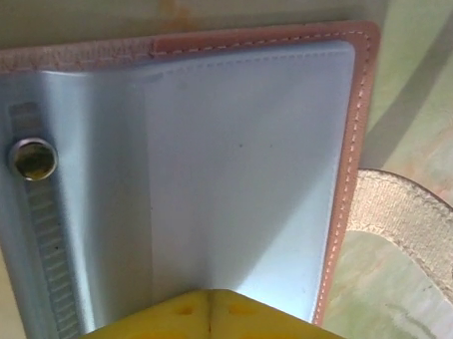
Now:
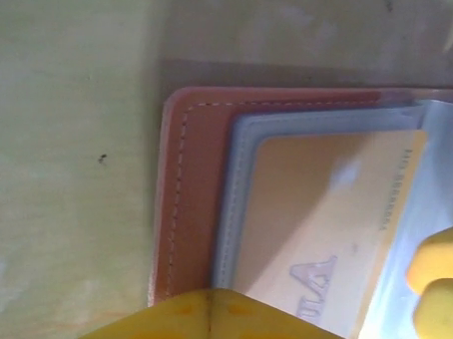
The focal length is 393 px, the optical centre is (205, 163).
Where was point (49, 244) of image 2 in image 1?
out of view
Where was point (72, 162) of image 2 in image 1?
out of view
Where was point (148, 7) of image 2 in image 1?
out of view
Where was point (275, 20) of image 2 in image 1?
out of view
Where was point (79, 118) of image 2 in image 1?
out of view
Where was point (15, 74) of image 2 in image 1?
out of view
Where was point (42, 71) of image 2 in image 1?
out of view
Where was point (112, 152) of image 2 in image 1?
out of view
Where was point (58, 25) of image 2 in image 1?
out of view
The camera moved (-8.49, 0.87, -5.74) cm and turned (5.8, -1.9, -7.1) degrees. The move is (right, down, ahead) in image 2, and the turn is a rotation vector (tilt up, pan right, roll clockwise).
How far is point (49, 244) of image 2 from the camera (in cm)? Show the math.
Match in image 1: out of view, so can't triangulate
Depth by eye: about 7.6 cm
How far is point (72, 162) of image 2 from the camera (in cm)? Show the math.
Match in image 1: out of view, so can't triangulate
Depth by eye: about 7.2 cm
